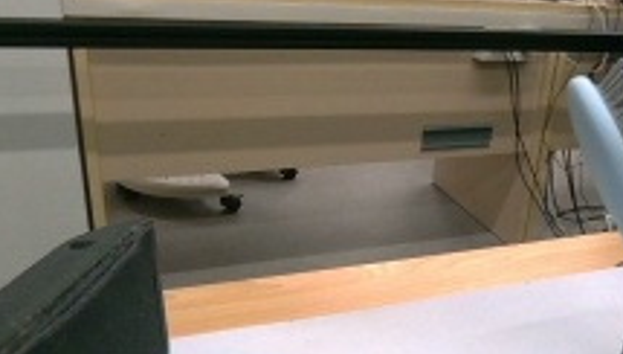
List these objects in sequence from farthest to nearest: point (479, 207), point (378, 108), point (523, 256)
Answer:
point (479, 207) > point (378, 108) > point (523, 256)

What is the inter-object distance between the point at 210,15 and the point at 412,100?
535 millimetres

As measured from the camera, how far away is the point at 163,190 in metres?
2.016

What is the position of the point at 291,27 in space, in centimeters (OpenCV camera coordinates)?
(-3.0, -25.6, 111.0)

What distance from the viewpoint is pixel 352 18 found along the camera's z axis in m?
1.416

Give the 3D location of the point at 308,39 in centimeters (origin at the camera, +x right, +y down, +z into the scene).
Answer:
(0.0, -24.0, 112.5)

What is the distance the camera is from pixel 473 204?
2055 millimetres

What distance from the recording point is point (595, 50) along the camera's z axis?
50.73 inches

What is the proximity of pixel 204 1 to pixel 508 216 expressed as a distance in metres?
1.087

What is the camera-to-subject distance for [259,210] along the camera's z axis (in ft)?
6.769

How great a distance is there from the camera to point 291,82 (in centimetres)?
147.3

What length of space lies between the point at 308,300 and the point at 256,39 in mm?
686

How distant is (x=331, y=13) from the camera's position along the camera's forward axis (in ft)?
4.570

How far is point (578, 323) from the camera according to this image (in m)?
0.449

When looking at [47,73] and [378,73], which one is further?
[378,73]

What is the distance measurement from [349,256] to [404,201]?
0.440 meters

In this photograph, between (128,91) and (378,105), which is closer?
(128,91)

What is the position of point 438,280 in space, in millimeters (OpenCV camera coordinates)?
(113, 91, 541)

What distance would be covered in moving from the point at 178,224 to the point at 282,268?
1.346 ft

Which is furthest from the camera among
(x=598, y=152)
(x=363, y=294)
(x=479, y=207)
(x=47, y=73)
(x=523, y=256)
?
(x=479, y=207)

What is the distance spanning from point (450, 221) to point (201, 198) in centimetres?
79.9

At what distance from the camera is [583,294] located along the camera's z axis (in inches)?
19.18

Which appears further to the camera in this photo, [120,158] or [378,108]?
[378,108]
